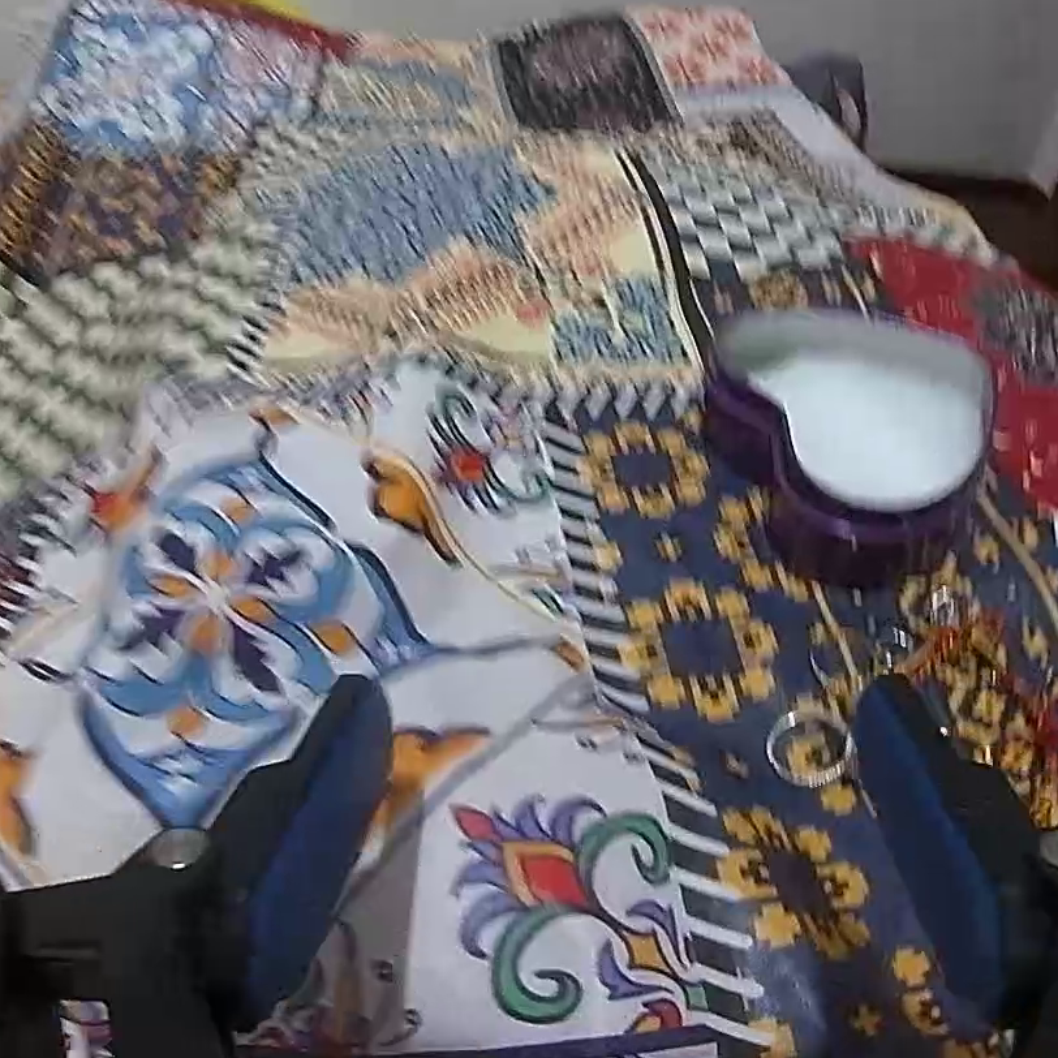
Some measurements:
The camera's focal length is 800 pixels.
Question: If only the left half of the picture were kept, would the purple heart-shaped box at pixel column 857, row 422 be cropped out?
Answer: Yes.

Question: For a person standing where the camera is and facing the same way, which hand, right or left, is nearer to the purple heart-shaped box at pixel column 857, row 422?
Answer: Right.

